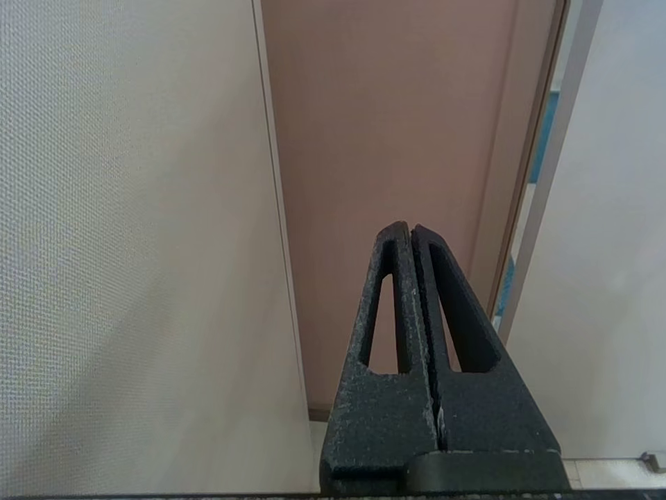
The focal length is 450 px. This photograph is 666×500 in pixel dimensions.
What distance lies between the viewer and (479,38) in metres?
0.486

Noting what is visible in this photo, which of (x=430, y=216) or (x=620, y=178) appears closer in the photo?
(x=620, y=178)

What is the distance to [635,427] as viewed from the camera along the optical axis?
27.98 inches

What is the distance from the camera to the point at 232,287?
43.9 centimetres

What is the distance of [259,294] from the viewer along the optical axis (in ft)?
1.713

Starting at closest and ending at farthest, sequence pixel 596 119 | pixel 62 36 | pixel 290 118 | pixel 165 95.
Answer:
pixel 62 36 < pixel 165 95 < pixel 596 119 < pixel 290 118

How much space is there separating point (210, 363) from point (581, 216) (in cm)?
43.2

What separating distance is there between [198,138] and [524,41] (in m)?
0.355

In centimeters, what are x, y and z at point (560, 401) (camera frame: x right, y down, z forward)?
(36.8, 24.5, 69.5)

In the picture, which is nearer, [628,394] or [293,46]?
[293,46]

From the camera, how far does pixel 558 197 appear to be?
1.631ft

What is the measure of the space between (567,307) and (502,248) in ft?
0.388

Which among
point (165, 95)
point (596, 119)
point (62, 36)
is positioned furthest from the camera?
point (596, 119)

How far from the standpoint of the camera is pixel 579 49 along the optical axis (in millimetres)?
413

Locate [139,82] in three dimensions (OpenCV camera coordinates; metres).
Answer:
(-0.113, -0.098, 0.275)

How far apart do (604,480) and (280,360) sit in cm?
62.9

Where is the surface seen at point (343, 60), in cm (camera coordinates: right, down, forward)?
(1.2, -21.9, 52.5)

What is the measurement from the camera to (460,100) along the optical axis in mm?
526

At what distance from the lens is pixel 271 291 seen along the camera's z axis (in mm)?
577

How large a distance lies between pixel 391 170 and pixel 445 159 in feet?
0.232

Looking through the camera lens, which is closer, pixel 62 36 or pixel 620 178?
pixel 62 36

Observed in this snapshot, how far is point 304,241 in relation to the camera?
0.683 m

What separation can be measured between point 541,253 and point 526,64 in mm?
223
